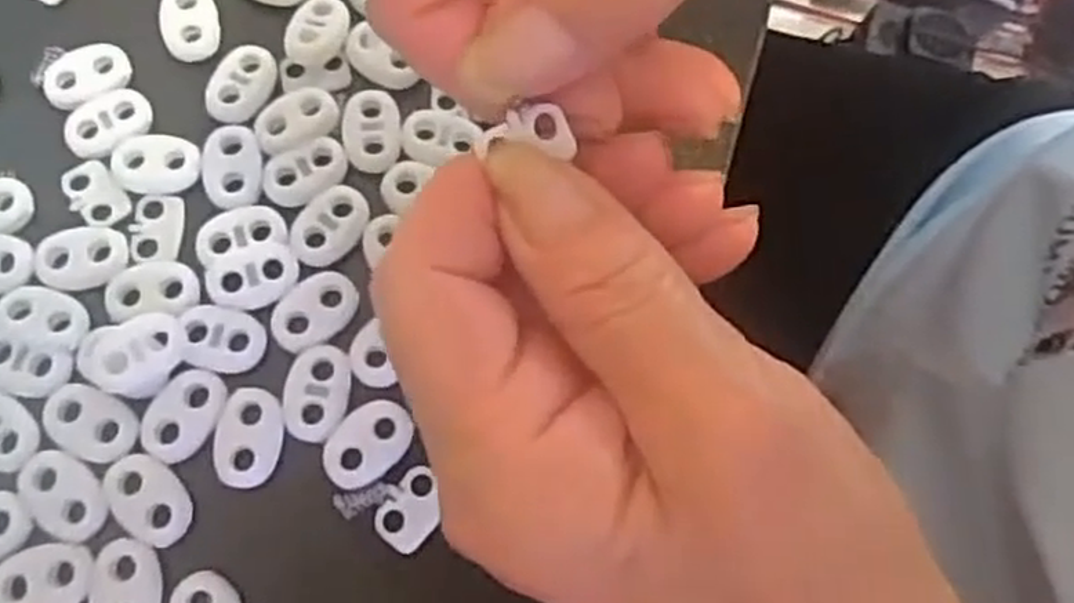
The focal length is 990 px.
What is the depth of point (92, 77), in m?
0.260
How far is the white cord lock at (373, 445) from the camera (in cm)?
23.0
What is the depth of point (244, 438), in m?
0.229
